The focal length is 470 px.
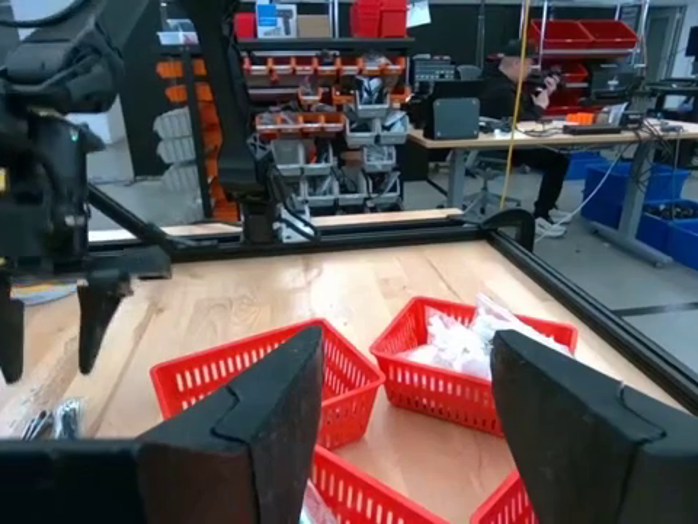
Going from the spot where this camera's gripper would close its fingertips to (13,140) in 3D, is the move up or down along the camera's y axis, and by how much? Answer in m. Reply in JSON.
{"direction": "up", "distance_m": 0.106}

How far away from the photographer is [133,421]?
0.393 meters

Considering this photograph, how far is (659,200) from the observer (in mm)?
2927

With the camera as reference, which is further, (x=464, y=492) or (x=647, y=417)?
(x=464, y=492)

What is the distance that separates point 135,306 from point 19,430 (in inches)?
8.38

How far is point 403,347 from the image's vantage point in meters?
0.429

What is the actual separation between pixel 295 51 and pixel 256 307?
1.908 metres

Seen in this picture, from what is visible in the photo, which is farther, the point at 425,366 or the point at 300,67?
the point at 300,67

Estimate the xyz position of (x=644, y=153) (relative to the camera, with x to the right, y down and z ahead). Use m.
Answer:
(1.660, -0.607, 2.578)

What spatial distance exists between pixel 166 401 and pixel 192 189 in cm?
258.0

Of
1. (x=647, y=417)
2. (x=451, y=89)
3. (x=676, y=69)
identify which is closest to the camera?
(x=647, y=417)

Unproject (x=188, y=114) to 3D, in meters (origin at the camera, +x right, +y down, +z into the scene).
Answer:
(-0.858, -0.790, 2.528)

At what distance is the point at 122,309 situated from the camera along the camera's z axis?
57.5cm

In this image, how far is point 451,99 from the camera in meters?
2.133

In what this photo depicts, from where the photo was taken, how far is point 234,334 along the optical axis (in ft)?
1.691

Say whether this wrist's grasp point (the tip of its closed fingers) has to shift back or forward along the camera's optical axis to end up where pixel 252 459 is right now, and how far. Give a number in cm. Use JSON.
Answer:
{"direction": "back", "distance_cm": 5.0}

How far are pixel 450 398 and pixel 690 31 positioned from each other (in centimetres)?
554.7

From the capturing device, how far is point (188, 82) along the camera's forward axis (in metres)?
2.409

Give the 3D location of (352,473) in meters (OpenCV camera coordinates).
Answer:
(0.002, 0.121, 0.267)

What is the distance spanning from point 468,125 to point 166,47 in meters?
1.599

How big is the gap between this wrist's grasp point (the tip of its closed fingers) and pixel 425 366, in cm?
26.7

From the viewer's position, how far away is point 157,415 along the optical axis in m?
0.399

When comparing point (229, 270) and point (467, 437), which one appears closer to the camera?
point (467, 437)

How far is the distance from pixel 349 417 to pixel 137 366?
0.242m

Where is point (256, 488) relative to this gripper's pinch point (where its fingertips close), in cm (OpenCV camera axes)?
(-2.5, 1.1, -4.8)

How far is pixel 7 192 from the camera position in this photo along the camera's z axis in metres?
0.332

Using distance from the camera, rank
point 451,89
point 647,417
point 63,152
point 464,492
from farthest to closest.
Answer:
1. point 451,89
2. point 63,152
3. point 464,492
4. point 647,417
